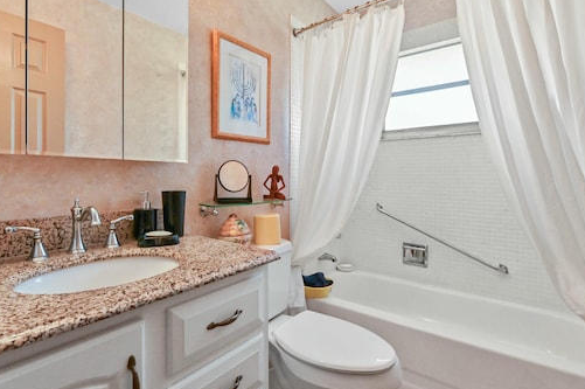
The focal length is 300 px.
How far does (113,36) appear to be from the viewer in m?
1.09

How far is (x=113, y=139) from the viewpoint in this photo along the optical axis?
1093mm

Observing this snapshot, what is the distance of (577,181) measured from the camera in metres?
1.15

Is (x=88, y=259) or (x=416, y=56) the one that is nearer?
(x=88, y=259)

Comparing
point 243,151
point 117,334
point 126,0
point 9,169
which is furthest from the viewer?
point 243,151

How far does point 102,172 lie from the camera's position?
110cm

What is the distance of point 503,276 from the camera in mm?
2110

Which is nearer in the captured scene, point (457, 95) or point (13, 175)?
point (13, 175)

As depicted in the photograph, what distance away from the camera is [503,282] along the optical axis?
83.1 inches

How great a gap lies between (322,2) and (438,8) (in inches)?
33.0

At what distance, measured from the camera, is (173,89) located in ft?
4.25

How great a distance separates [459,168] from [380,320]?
1231 millimetres

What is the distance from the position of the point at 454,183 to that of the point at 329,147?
1050 millimetres

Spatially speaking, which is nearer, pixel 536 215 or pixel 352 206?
pixel 536 215

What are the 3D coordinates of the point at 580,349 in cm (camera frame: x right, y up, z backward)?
(153, -83, -178)

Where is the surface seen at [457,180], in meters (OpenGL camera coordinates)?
(1.15, 0.10, -2.24)

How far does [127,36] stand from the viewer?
1132mm

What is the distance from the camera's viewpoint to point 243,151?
1716mm

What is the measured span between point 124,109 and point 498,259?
236 cm

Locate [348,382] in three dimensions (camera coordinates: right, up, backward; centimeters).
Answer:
(20, -69, -115)

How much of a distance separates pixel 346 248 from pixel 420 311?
2.35 ft

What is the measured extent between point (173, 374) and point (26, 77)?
0.98 metres

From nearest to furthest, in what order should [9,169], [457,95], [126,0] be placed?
1. [9,169]
2. [126,0]
3. [457,95]
